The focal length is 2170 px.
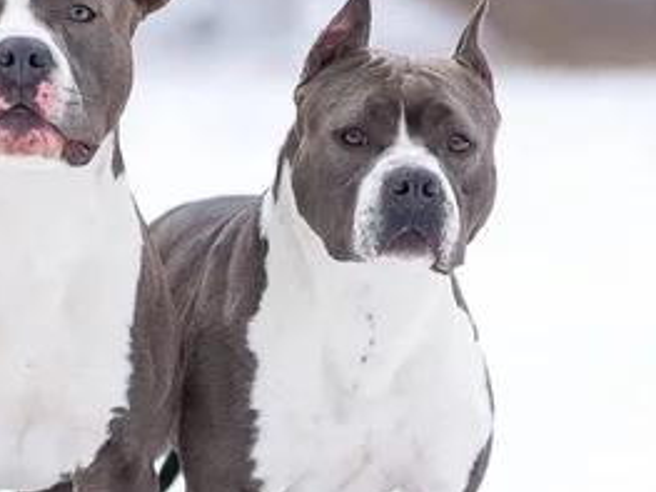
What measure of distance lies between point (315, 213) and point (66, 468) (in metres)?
0.82

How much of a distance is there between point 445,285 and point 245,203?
0.94 meters

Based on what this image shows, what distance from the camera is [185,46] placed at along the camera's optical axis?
83.0ft

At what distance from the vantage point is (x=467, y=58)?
5.28 meters

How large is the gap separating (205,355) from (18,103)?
92cm

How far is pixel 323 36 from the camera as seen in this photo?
17.2ft

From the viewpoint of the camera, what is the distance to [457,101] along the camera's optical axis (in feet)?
16.4

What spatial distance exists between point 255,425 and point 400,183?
0.68 meters

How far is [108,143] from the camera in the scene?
4823mm

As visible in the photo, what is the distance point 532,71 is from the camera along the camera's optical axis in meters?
23.7

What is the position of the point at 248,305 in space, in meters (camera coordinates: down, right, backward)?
(0.14, -0.19, -5.14)

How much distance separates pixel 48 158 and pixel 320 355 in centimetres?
87

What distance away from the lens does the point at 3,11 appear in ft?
15.2

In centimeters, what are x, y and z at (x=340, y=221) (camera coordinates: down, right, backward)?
(-6, 3, -491)

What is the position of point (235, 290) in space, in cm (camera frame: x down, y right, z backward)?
(11, -22, -520)

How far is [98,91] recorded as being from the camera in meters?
4.66

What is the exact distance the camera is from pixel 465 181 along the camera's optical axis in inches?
195
